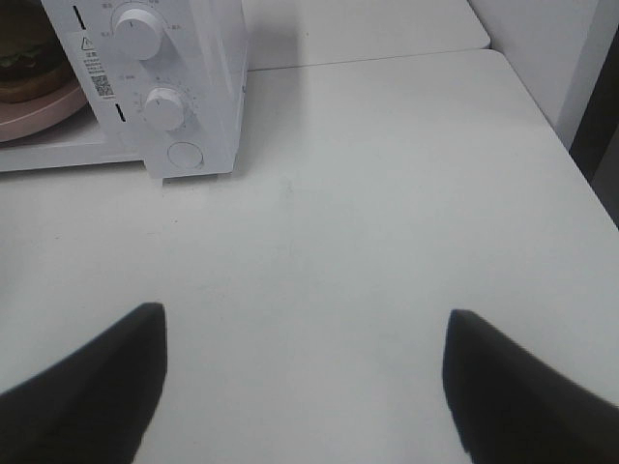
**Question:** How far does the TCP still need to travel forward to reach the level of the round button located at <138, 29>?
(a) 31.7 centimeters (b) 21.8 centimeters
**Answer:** (a)

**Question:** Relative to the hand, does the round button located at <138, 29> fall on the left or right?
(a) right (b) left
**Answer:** (b)

